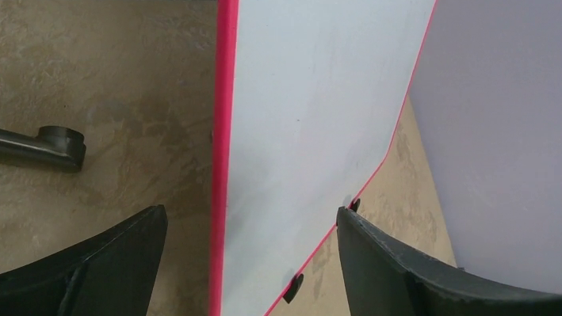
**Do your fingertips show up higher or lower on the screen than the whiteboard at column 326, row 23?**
Lower

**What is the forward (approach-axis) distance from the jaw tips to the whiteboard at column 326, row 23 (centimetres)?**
8.9 cm

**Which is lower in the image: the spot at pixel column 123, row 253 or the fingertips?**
The spot at pixel column 123, row 253

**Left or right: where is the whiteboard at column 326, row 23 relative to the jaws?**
Right

